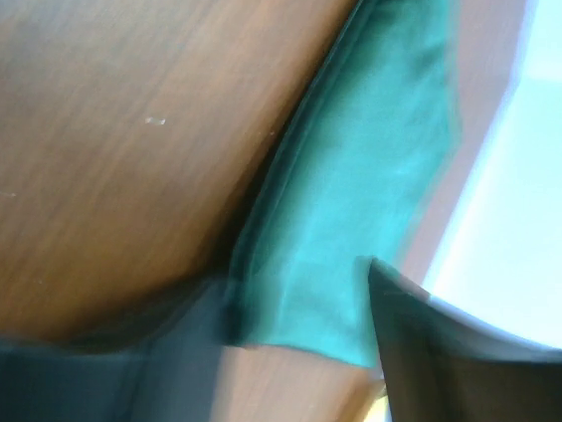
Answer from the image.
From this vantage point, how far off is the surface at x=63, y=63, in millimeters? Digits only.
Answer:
85
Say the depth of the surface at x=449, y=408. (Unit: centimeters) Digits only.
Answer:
6.5
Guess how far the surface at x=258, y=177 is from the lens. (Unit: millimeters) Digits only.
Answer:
156
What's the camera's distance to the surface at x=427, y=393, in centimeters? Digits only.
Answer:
7.7
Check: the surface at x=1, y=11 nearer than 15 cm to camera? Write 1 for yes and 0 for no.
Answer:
1
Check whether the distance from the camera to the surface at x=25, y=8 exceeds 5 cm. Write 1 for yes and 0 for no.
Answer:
1
